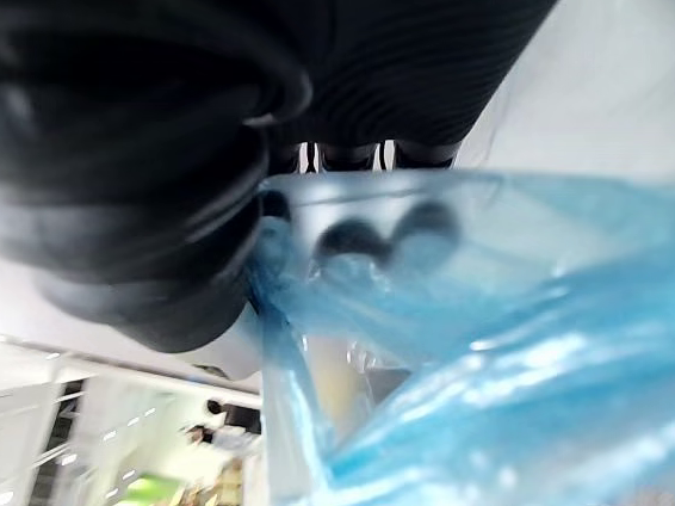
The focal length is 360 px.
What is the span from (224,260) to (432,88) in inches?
2.02

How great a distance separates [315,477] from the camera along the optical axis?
159mm

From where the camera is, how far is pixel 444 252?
0.438 ft

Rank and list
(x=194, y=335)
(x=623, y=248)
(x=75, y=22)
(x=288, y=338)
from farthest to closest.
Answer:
(x=623, y=248)
(x=288, y=338)
(x=194, y=335)
(x=75, y=22)

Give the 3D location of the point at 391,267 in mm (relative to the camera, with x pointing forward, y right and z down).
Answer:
(117, 17, 5)

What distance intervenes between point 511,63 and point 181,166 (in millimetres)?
68

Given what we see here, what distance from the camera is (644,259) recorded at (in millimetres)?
181

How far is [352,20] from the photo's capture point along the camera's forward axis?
51 mm

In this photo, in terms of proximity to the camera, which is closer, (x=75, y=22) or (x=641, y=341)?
(x=75, y=22)

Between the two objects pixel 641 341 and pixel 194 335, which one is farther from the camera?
pixel 641 341

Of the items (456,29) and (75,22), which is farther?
(456,29)

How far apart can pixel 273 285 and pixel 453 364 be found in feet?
0.412

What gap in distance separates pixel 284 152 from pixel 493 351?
11.5 centimetres

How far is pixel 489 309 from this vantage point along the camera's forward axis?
14.8 centimetres

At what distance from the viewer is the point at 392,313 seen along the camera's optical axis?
0.121 m

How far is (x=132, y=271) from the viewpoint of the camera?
0.059 metres

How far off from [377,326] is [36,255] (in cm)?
9.4

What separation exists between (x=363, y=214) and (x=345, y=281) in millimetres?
22

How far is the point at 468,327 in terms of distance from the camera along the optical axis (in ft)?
0.464

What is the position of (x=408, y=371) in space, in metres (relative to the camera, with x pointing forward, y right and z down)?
(0.190, 0.037, 0.063)

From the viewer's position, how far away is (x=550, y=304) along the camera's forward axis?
160mm

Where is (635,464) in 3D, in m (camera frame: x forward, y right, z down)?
(0.189, 0.156, 0.111)

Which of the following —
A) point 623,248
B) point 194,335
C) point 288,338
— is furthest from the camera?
point 623,248
